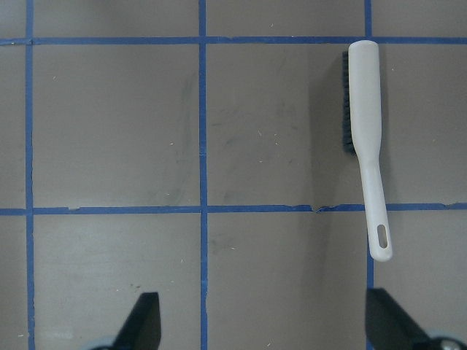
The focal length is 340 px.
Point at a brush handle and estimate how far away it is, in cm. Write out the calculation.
Location: (363, 54)
Edges: (361, 41), (376, 259)
Size in the image = √((376 - 361)² + (259 - 41)²) = 219 px
Actual size ≈ 26.8 cm
Depth = focal length · actual size / size in the image = 340 · 26.8 / 219 = 41.6 cm
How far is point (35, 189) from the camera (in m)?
0.474
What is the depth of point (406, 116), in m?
0.481
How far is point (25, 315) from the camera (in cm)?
47.7
